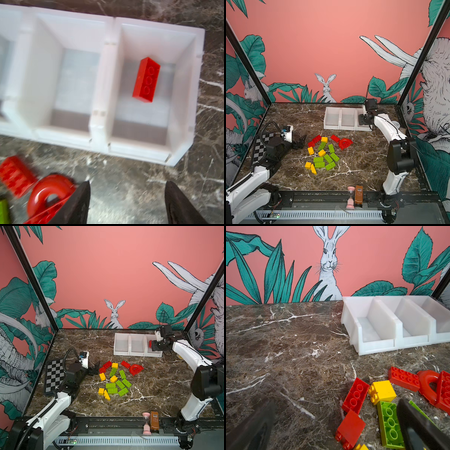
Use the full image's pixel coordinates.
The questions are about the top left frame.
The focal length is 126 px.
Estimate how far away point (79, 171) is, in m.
0.236
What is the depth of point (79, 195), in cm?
8.0
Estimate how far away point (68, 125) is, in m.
0.239
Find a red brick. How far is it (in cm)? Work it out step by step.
Pixel: (146, 79)
Edges: (136, 77), (156, 82)
Size in the image = √((156 − 136)² + (82 − 77)²) = 21 px
Actual size ≈ 3.5 cm
Distance from the camera = focal length × actual size ÷ size in the image = 126 × 3.5 ÷ 21 = 21.0 cm
